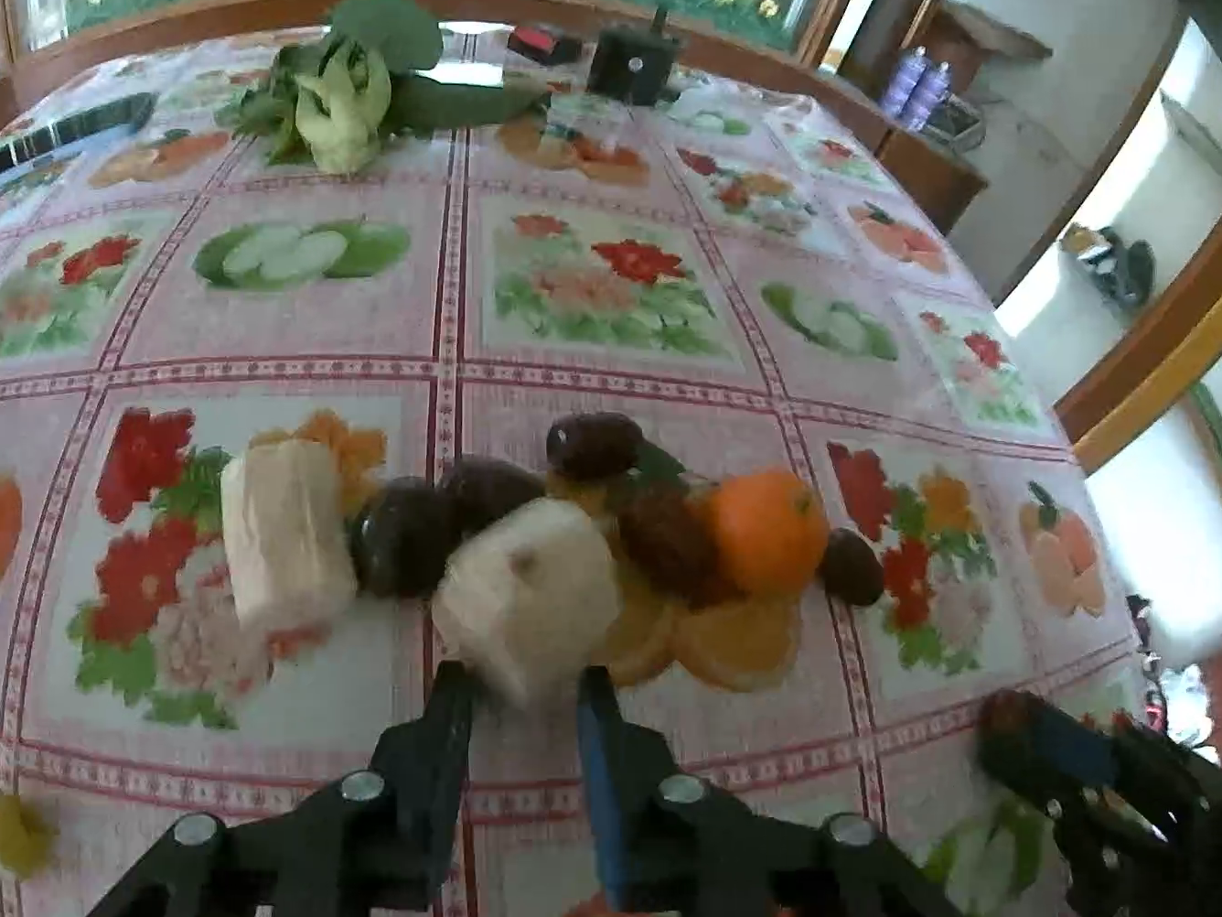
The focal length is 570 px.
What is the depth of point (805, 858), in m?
0.06
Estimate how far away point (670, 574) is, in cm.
13.9
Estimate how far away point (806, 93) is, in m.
0.83
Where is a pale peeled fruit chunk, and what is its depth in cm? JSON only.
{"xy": [524, 604], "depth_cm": 11.1}
